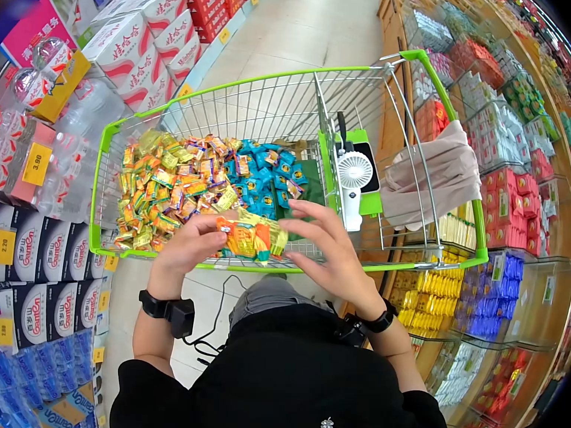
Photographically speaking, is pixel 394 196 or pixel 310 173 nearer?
pixel 394 196

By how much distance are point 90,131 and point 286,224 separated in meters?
1.051

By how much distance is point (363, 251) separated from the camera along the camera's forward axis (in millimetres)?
1201

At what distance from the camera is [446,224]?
23.81 inches

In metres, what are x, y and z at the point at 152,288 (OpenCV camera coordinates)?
(-0.191, 0.112, 0.280)

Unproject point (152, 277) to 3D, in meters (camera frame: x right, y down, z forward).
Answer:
(-0.187, 0.094, 0.278)

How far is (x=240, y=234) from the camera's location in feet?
0.776

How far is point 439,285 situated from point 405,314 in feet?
0.488

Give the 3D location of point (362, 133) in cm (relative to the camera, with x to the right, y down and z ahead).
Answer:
(24.1, -24.3, 64.8)

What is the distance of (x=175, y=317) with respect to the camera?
27.2 cm

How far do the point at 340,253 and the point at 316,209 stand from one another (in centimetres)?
5.6

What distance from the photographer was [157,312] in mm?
279

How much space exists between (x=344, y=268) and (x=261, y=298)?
0.875 ft

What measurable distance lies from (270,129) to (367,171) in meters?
1.088

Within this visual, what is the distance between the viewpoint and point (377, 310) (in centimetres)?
28.1

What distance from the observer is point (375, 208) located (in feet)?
2.010

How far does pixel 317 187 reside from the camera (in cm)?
88.9

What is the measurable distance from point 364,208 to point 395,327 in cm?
36.7

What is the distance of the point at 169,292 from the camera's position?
287mm
